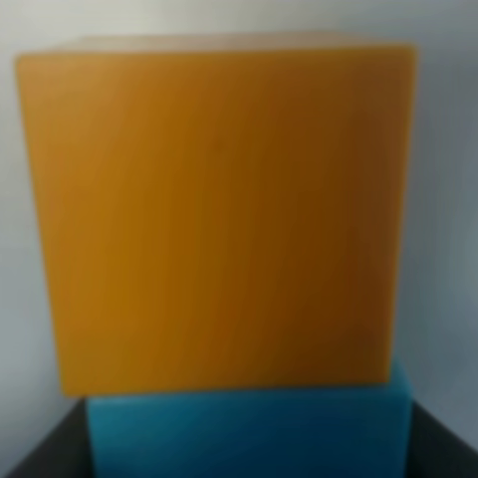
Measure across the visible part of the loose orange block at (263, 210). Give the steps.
True span ≈ 4.4 cm
Edge pixels: (39, 220), (402, 205)
Apparent span = √((402 − 39)² + (220 − 205)²) = 363 px
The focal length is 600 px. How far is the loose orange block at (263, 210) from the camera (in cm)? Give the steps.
Depth = focal length × true span / apparent span = 600 × 4.4 / 363 = 7.3 cm
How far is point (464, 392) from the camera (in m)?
0.110
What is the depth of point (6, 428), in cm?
10.7
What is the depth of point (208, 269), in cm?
7.5
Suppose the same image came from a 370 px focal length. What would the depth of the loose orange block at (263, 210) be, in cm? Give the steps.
Depth = focal length × true span / apparent span = 370 × 4.4 / 363 = 4.5 cm
